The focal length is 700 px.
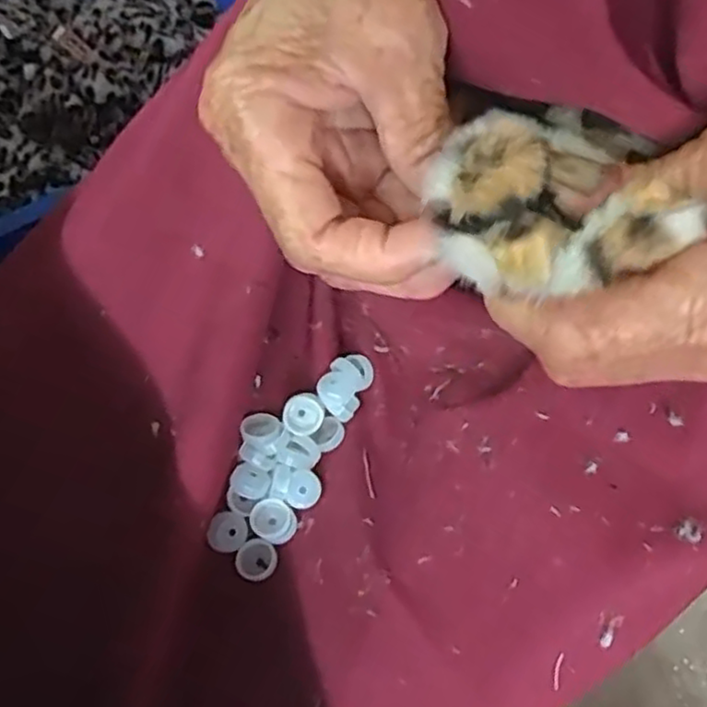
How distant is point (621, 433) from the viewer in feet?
0.870

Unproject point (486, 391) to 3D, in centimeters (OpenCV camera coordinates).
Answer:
(5.4, 1.6, 28.5)

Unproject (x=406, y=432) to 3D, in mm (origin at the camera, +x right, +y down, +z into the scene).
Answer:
(23, 34, 299)

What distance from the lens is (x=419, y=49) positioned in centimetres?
18.7

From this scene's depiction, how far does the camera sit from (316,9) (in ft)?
0.619

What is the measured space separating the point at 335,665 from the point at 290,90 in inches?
7.73

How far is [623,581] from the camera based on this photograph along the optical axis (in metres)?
0.243

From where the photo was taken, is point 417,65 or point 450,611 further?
point 450,611

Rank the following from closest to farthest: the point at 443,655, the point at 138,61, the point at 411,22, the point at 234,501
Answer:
the point at 411,22 → the point at 443,655 → the point at 234,501 → the point at 138,61

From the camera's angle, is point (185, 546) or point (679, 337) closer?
point (679, 337)

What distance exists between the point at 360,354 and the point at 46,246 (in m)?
0.146

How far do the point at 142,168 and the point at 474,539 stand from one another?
20.8 cm

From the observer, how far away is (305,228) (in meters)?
0.192

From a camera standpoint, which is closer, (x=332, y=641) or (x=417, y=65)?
(x=417, y=65)

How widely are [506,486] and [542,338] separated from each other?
9.8 centimetres

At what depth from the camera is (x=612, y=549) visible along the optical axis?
24.6 cm

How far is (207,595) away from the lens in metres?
0.286

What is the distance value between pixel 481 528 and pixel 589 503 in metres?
0.041

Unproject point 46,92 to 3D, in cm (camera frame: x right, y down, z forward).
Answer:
(-39.2, -33.3, 93.7)

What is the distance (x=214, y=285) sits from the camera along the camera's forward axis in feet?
0.972

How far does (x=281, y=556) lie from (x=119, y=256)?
0.143 m

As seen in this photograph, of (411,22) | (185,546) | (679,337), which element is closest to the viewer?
(679,337)

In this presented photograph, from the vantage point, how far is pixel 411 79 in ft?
0.625
